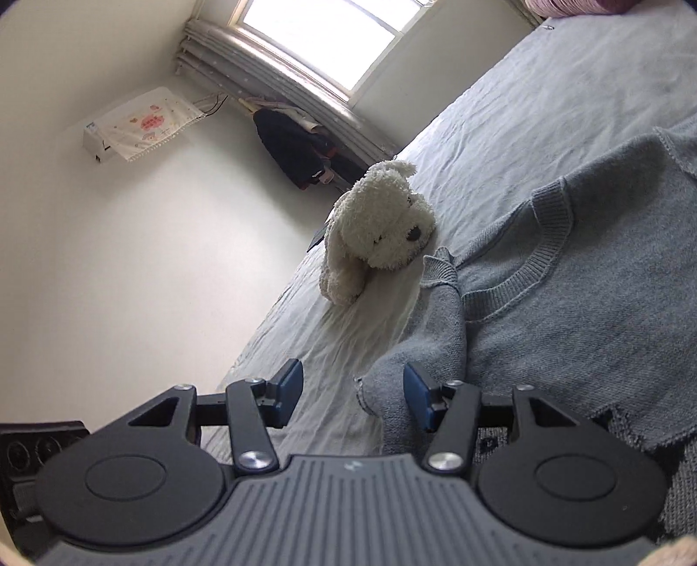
> depth of point 406,105 relative to point 423,167, how much more
(in centimetres)
133.3
> Okay, the plush dog @ 379,235 versus point 96,418: which one's closer to the camera?
plush dog @ 379,235
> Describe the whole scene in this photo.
A black gripper reaches in from the bottom of a tilted view of a bed with a pale, wrinkled cover. A grey knitted garment is spread on the bed near a fluffy, light-coloured stuffed animal. Behind them are a plain pale wall, a bright window with a curtain, and some dark clothing hanging up.
> How far away from the viewer does point 539,278 sit? (in centimetres)
18.0
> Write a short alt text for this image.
A black gripper over a bed with a grey knitted top and a fluffy toy dog, seen at a tilt.
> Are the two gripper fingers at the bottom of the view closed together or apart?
The two fingers are apart, with a gap between them.
